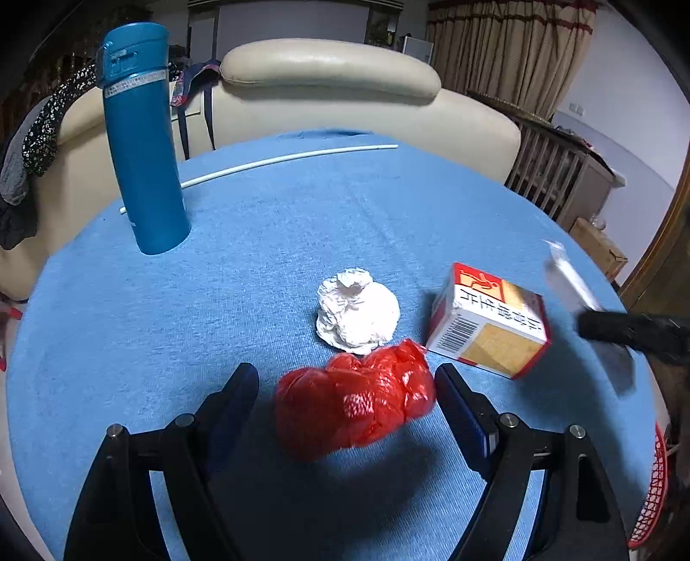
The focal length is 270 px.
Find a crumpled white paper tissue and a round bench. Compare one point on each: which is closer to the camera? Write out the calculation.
Crumpled white paper tissue: at (355, 313), depth: about 15.7 cm
Round bench: at (267, 241), depth: about 24.1 cm
Depths: 15.7 < 24.1
Answer: crumpled white paper tissue
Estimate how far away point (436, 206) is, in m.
0.338
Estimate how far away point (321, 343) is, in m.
0.173
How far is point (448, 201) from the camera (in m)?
0.357
